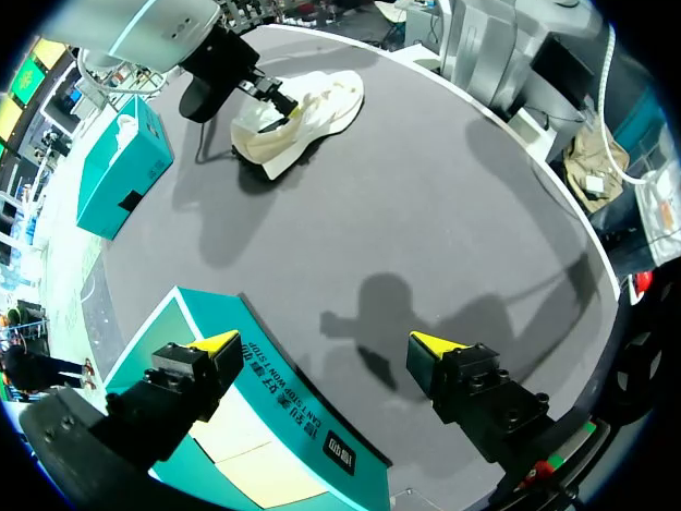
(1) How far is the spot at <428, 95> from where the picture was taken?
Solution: 15.5 in.
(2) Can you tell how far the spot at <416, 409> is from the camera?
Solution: 10.5 in.
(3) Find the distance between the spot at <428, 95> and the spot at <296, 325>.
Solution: 20.7 in.
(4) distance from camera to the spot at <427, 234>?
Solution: 12.7 in.
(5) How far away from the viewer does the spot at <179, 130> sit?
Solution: 17.9 in.
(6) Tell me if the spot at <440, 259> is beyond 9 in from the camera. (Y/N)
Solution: Y.
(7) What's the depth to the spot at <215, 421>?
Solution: 10.9 in.
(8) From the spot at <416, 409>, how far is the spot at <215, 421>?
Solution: 13.0 in.
